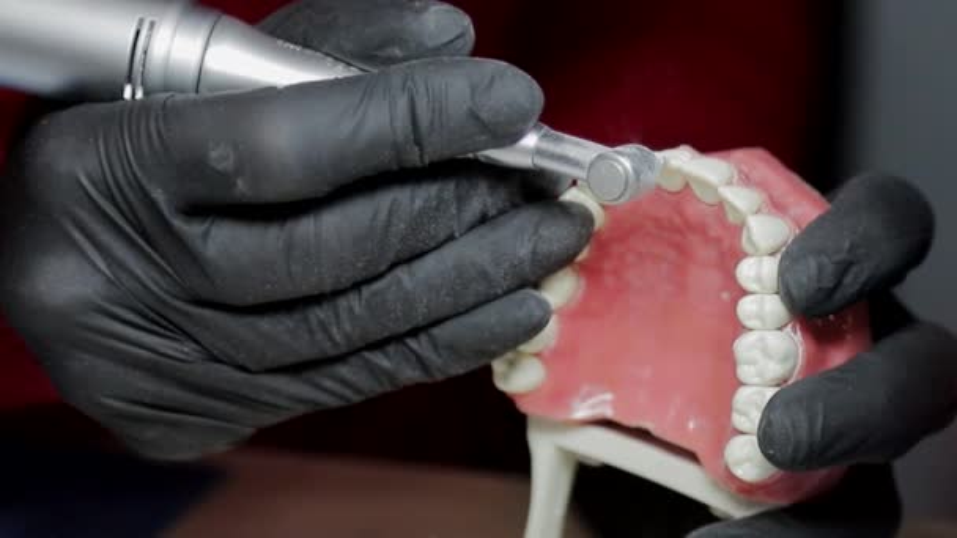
**Question:** Check whether the silver handpiece tip measures more than 2 centimeters from side to side.
[a] Yes
[b] No
**Answer:** b

**Question:** Measure the width of the jaw model near (x=688, y=320) from the image.
[a] 6 centimeters
[b] 12 centimeters
**Answer:** a

**Question:** How wide is the white tooth near (x=765, y=357) from the gripper's point of view? A rough figure will do.
**Answer:** 1 centimeter.

**Question:** If I'm looking through this camera, how far away is the white tooth near (x=765, y=357)?
[a] 17 centimeters
[b] 31 centimeters
**Answer:** b

**Question:** Not the pixel distance, the real one: how far is the silver handpiece tip near (x=624, y=173) from the white tooth near (x=765, y=357)?
[a] 2 centimeters
[b] 5 centimeters
**Answer:** b

